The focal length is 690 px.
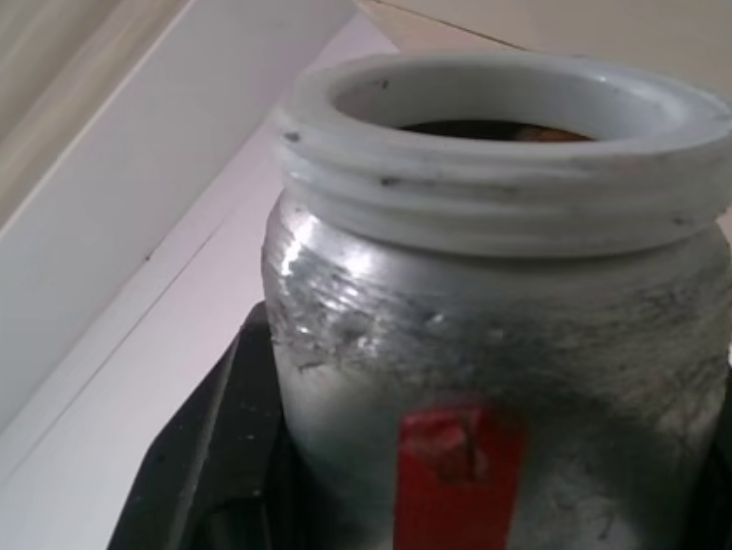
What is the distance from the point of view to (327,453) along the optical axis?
0.200ft

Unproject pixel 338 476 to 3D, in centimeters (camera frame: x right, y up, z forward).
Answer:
(-0.2, -1.8, 6.1)

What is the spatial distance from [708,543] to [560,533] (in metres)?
0.016

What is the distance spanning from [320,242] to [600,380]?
0.083 feet

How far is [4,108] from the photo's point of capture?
3.300ft

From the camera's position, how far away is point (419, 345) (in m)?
0.055

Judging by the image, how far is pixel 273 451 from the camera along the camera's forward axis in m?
0.062

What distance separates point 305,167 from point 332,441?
0.078 feet

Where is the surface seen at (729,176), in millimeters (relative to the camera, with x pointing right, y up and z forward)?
(30, 8, 55)

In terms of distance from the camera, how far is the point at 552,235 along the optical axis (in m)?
0.050

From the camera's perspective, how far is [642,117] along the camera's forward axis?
64 mm

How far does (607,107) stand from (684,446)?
3.2 cm

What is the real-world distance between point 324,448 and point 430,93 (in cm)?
3.6

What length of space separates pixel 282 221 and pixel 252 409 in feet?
0.061

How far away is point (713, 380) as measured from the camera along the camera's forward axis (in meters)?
0.061

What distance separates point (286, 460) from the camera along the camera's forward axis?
0.064m

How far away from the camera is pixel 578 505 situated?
5.8 cm

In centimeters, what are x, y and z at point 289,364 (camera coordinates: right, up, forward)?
(-0.7, -0.8, 6.2)
